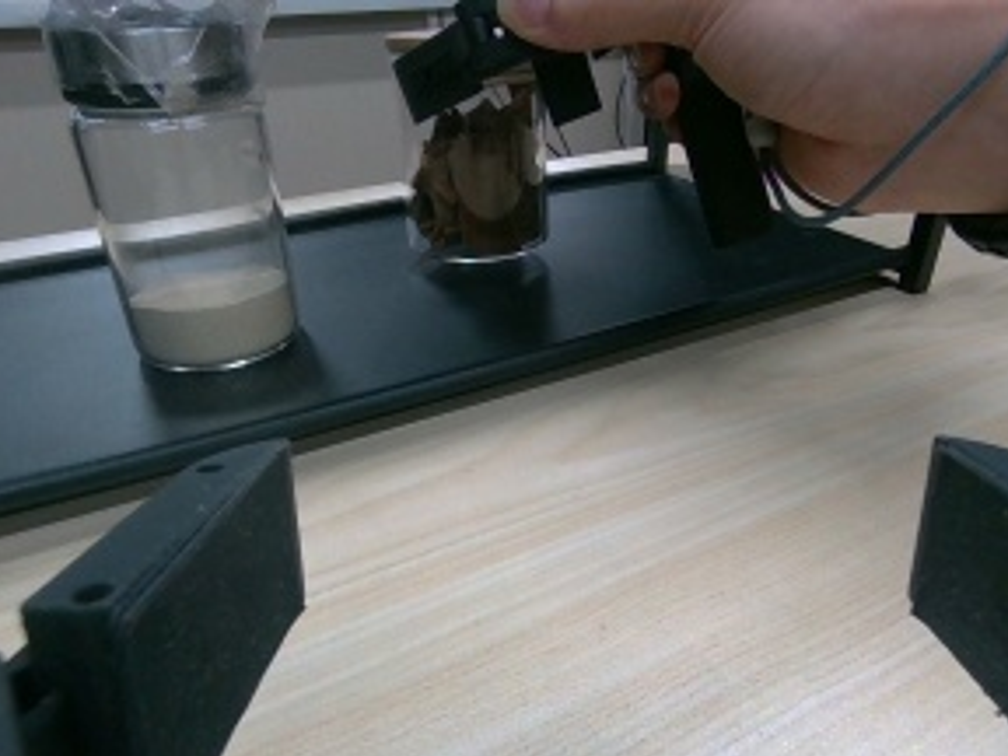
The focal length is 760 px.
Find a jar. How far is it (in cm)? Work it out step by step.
Pixel: (155, 78)
Endpoints: (95, 210), (271, 165)
Apparent size = sqrt((271 - 95)^2 + (210 - 165)^2) = 182 px
Physical size ≈ 5.5 cm
Depth = focal length * physical size / apparent size = 760 * 5.5 / 182 = 23.0 cm
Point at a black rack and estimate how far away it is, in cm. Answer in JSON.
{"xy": [33, 421], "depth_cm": 23.3}
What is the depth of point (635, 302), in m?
0.313
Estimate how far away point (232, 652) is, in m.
0.081
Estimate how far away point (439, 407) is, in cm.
26.0
